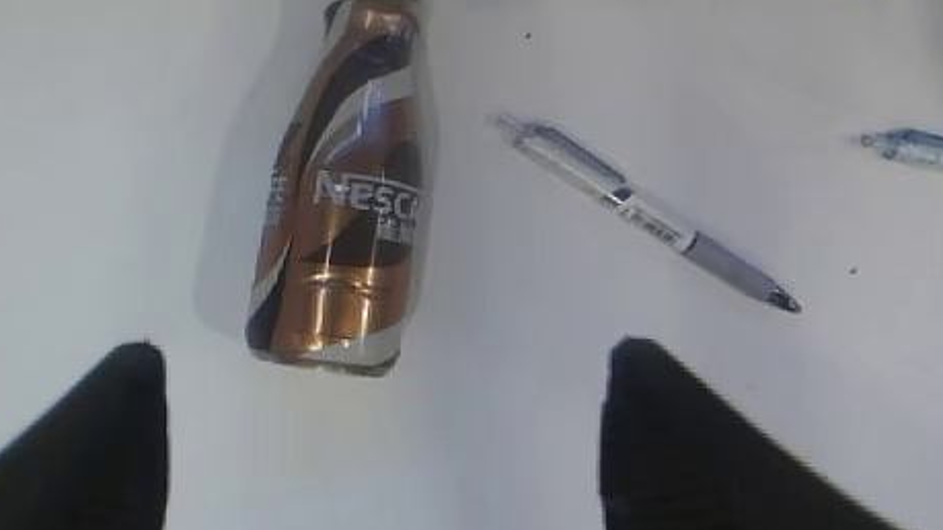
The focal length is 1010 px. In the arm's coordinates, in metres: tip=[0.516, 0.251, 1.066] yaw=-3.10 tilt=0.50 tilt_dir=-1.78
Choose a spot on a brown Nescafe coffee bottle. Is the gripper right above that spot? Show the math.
Brown Nescafe coffee bottle: at (333, 278)
Spot straight below the gripper: (288, 313)
Error right in the image ≈ 0.016 m
Error up in the image ≈ 0.012 m
Image right, in the arm's axes = (cos(yaw), sin(yaw)) = (cos(-3.10), sin(-3.10)) = (-0.999, -0.042)
Image up, in the arm's axes = (-sin(yaw), cos(yaw)) = (0.042, -0.999)
Move = error right * image right + error up * image up = 0.016 * (-0.999, -0.042) + 0.012 * (0.042, -0.999) = (-0.015, -0.013) m
Target = tip + move = (0.516, 0.251) + (-0.015, -0.013) = (0.501, 0.238) m
Length of the move = sqrt((-0.015)^2 + (-0.013)^2) = 0.01985 m
Lined up (within 0.02 m)? 0.01985 < 0.02, so yes
